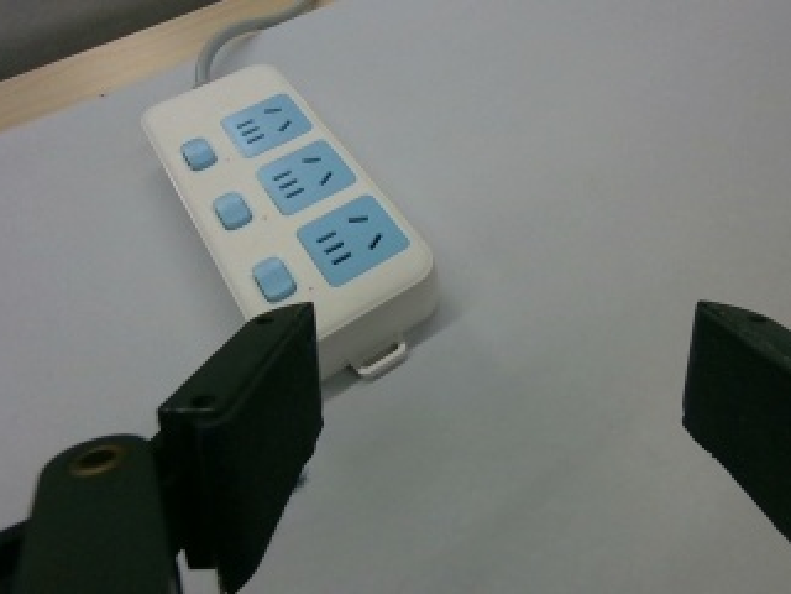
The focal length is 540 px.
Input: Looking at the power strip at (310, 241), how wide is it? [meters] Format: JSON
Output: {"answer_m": 0.072}
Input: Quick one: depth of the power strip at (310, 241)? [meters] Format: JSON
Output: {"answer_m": 0.208}
